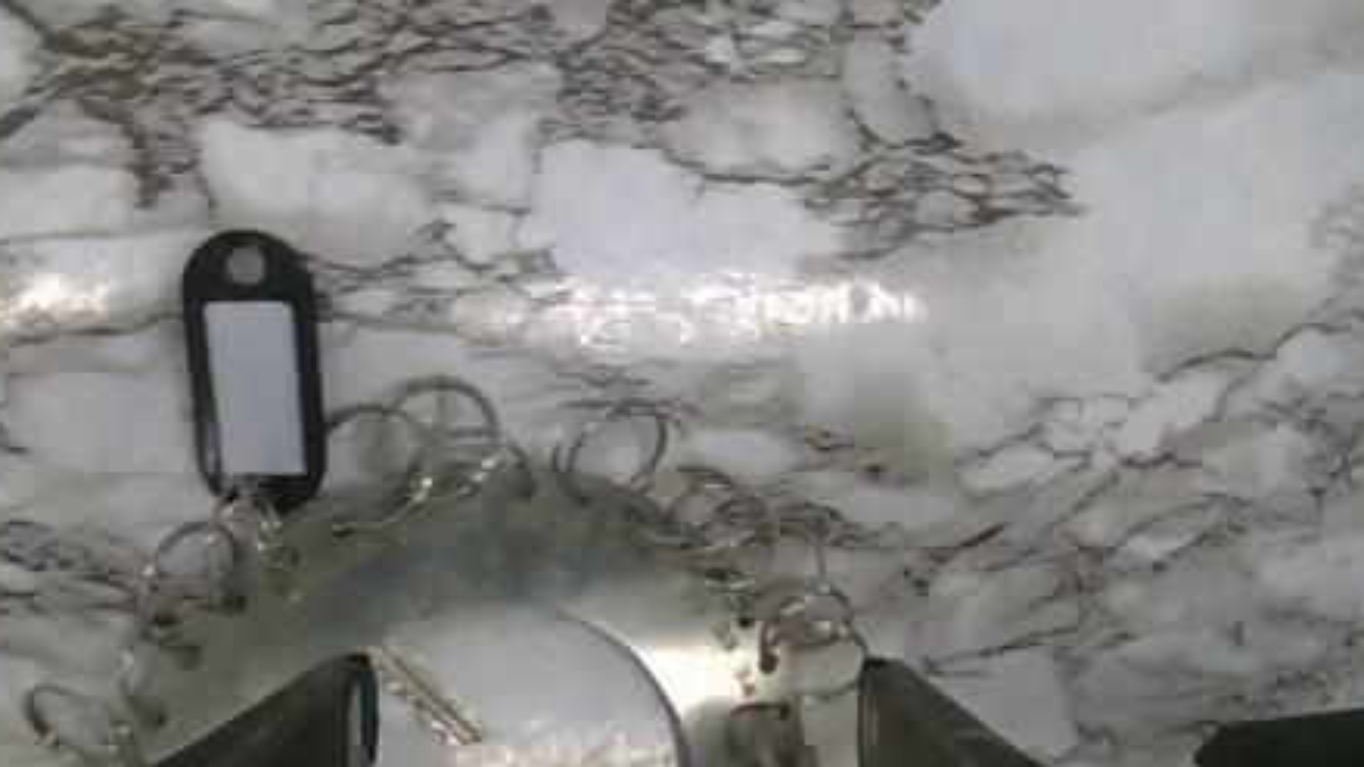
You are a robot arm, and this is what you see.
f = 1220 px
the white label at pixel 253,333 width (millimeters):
14
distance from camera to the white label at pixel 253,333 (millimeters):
206
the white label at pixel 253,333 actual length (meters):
0.029
